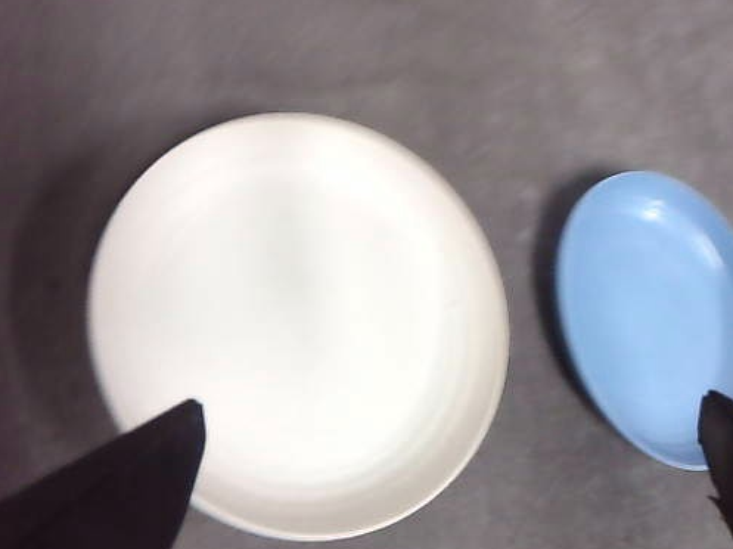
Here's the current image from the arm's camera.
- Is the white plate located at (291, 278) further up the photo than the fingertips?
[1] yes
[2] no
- [1]
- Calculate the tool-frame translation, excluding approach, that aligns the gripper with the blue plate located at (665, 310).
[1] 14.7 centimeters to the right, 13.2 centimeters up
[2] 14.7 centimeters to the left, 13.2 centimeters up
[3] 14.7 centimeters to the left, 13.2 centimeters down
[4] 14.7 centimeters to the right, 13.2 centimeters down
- [4]
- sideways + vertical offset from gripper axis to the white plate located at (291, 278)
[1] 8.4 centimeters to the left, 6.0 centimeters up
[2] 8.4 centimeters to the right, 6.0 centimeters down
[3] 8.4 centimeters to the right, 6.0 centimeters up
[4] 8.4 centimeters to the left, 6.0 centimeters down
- [4]
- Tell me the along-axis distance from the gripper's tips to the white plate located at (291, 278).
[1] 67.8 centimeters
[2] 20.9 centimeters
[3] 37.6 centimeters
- [2]
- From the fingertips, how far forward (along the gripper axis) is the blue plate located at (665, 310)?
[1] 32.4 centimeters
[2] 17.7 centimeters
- [1]
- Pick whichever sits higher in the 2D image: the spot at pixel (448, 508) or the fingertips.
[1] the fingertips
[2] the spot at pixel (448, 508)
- [1]
